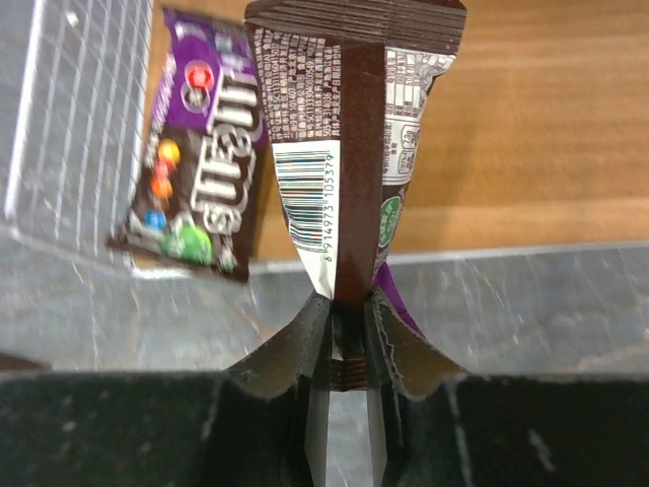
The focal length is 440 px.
please estimate depth for the purple candy bag @ (197, 193)
Tell me briefly.
About 0.194 metres.
Is the dark brown candy bag @ (352, 152) nearer the camera than the point at (30, 406), or is it the reverse? Tell me briefly.
The point at (30, 406), by the look of it.
At what distance from the camera does the point at (309, 187) appear? Tell me briefly.
Roughly 0.122 metres.
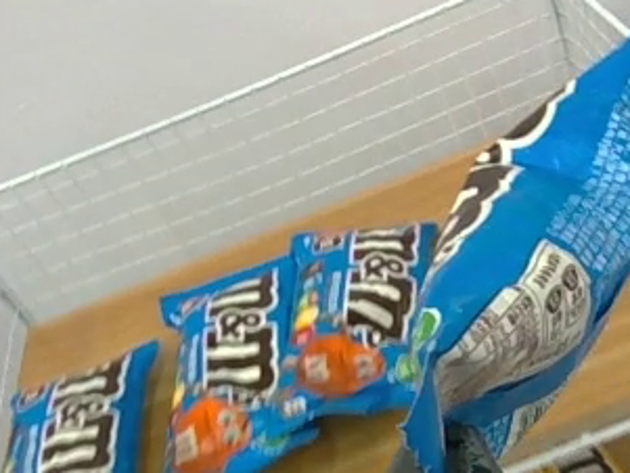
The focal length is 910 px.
please estimate depth for the blue candy bag @ (528, 285)
Tell me briefly.
About 0.125 metres.
Is the point at (365, 444) nearer the camera than the point at (218, 1), or is it the reverse? Tell me briefly.
The point at (365, 444), by the look of it.
At what distance from the camera does the point at (419, 116) appear? Tell me briefly.
Roughly 0.471 metres.
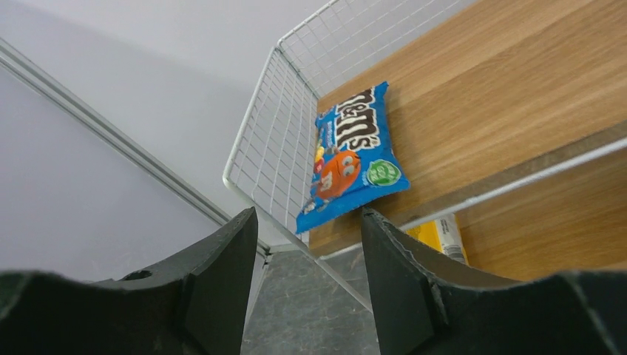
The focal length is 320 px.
please estimate depth for the point at (408, 166)
Tell me briefly.
About 0.187 metres.
Is the point at (500, 199) nearer the camera than the glossy blue bag @ (354, 158), or is it the reverse? Tell me briefly.
The glossy blue bag @ (354, 158), by the look of it.
At what distance from the camera does the point at (220, 72) appear? Tell me briefly.
Roughly 0.521 metres.
